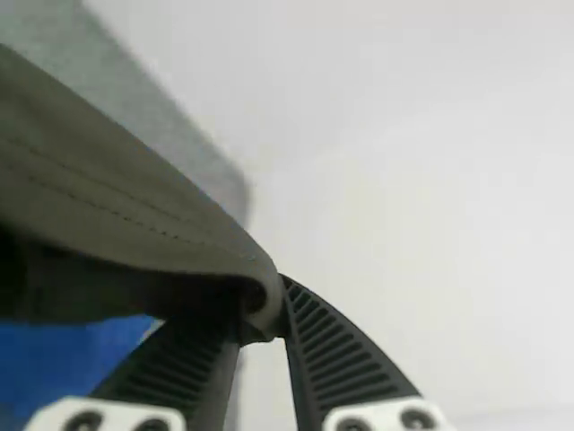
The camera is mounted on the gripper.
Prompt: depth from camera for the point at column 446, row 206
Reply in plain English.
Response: The camera sees the point at column 446, row 206 at a depth of 0.533 metres.

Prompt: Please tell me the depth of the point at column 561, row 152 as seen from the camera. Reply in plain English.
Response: The distance from the camera to the point at column 561, row 152 is 0.493 metres.

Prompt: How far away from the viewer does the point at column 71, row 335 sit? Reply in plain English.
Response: In this image, the depth of the point at column 71, row 335 is roughly 0.299 metres.

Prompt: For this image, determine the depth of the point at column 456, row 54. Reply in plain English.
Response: The estimated depth of the point at column 456, row 54 from the camera is 0.529 metres.

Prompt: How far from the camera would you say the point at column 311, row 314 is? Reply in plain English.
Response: Along the camera's viewing axis, the point at column 311, row 314 is 0.110 metres out.

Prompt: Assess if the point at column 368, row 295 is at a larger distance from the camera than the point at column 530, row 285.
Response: yes

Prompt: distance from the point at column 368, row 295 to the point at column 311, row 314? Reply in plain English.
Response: The point at column 311, row 314 lies at a distance from the point at column 368, row 295 of about 0.438 metres.

